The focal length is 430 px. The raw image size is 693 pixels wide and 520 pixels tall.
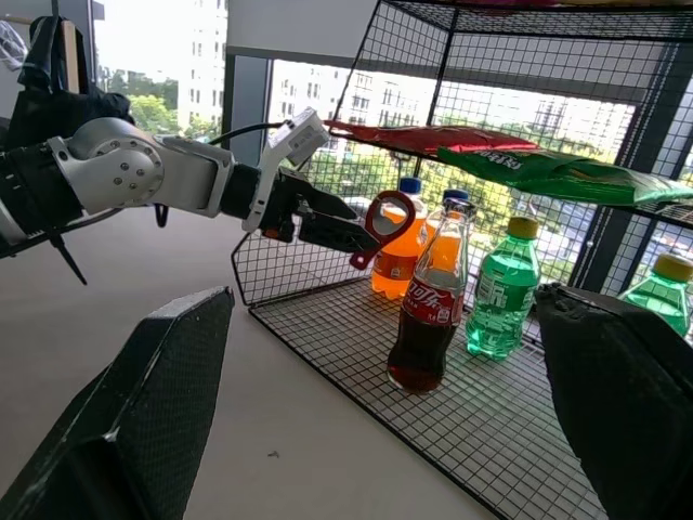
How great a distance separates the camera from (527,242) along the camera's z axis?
1.427ft

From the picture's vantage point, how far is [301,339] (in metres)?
0.440

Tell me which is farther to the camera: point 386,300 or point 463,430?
point 386,300

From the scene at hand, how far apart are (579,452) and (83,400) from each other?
3.37 inches

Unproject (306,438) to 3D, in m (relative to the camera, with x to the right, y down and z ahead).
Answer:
(-0.027, 0.134, 0.321)

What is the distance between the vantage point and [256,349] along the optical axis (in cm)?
41.2

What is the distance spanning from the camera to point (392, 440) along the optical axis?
333mm

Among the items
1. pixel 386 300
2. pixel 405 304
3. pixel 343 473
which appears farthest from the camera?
pixel 386 300

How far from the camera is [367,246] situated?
429 millimetres

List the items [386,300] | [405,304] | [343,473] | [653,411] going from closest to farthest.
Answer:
[653,411]
[343,473]
[405,304]
[386,300]

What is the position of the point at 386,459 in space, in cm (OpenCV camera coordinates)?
(3.2, 14.7, 31.4)

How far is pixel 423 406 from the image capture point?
1.235 feet

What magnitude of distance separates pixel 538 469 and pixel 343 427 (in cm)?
15.1

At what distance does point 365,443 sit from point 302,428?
0.050 metres

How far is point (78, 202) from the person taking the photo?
30.6 centimetres

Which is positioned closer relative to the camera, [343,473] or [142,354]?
[142,354]

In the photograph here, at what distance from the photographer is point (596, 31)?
1.437 ft

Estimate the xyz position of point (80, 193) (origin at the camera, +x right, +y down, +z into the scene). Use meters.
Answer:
(-0.186, -0.048, 0.300)

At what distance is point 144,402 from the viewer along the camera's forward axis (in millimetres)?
62

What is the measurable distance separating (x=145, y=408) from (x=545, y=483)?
0.335 m

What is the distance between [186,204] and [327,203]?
12.9 centimetres

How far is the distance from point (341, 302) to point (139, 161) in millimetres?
296
